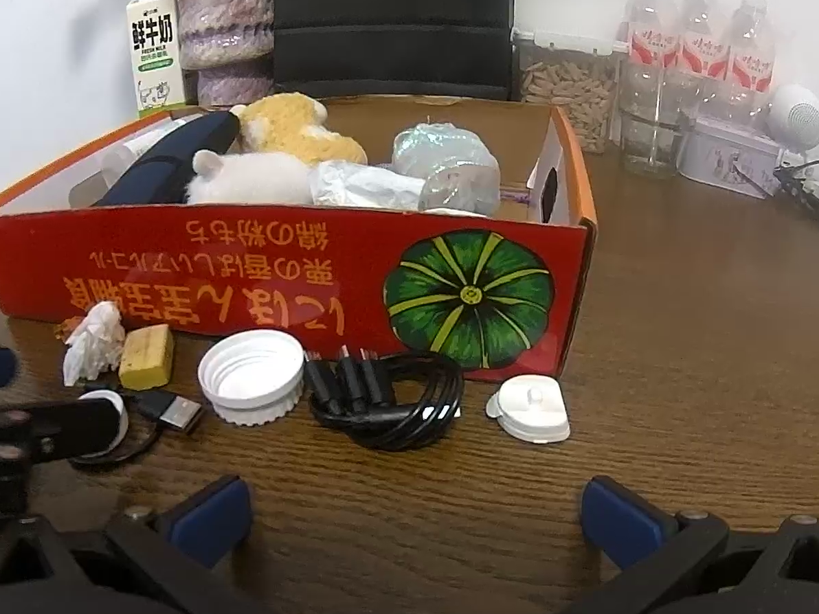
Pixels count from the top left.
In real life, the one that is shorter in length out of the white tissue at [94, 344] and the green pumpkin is the white tissue.
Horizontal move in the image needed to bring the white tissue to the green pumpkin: right.
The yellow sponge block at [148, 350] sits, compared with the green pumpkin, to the left in the photo.
